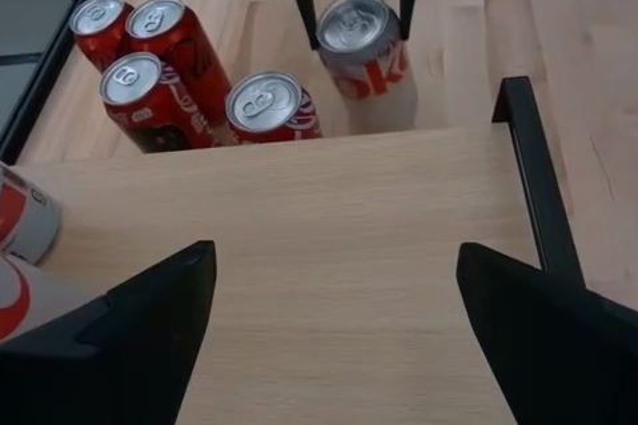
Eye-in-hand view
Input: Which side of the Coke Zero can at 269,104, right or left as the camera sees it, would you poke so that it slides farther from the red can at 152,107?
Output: Left.
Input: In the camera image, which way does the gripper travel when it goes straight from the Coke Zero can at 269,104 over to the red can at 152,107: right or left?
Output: Left.
